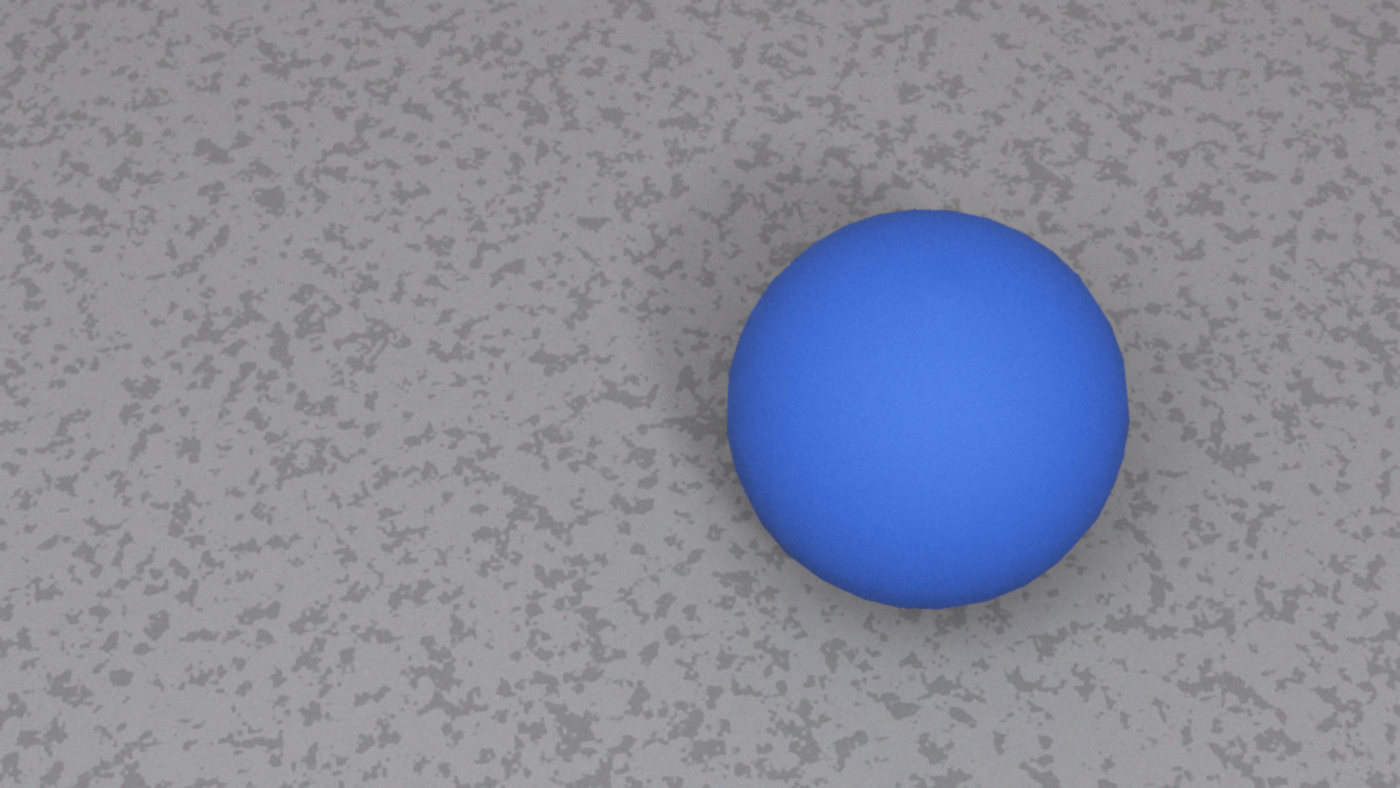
Distance from the surface at (138,318) to the ball at pixel (927,409), in centimeters? A rough figure will do.
14 cm.

Estimate how far from the lens the ball at pixel (927,409) is. Give it in centimeters. A rough figure will do.
26 cm.

Please give distance of the surface at (1277,30) from the surface at (1248,350). Give it in centimeters. A rough figure will do.
7 cm.

I want to know how far the surface at (769,404) is from the surface at (1047,241). Give it in centimeters. A rough figure will do.
9 cm.

Is the surface at (1277,30) more distant from the camera than 90 cm? (yes/no)
No.

Is the surface at (1129,351) out past 22 cm from the camera? (yes/no)
Yes.

Along the viewing direction, how far away is the surface at (1248,350), in centimeters? A rough figure will do.
33 cm.

Please compute the straight-line distance between the surface at (1034,611) and the surface at (1129,351). Give it in centimeters. A rough figure will do.
5 cm.

